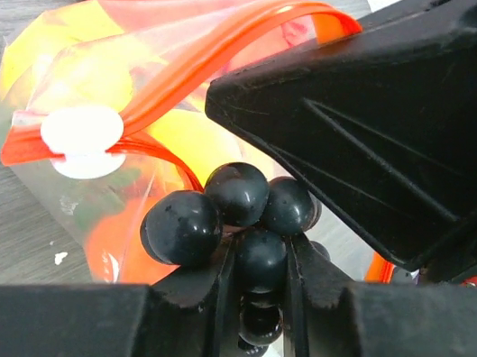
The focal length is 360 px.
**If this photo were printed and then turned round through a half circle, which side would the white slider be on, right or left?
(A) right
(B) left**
A

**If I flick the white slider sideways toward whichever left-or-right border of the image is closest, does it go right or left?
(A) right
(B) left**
B

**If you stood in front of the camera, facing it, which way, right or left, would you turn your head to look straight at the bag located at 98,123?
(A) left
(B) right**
B

